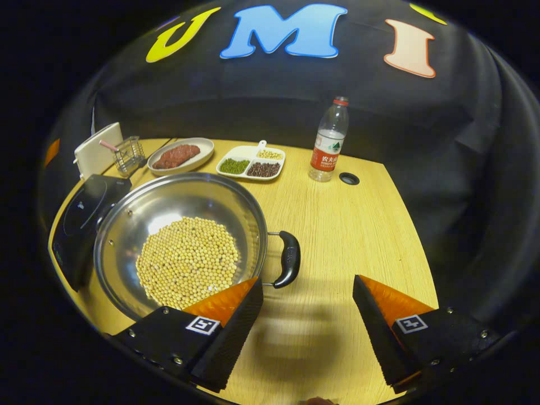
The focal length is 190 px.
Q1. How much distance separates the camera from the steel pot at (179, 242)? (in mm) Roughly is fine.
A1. 264 millimetres.

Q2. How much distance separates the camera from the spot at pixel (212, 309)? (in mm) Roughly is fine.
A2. 92 millimetres.

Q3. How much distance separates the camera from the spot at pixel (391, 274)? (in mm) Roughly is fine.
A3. 216 millimetres.

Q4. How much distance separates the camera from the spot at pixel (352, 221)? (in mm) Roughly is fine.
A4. 312 millimetres.

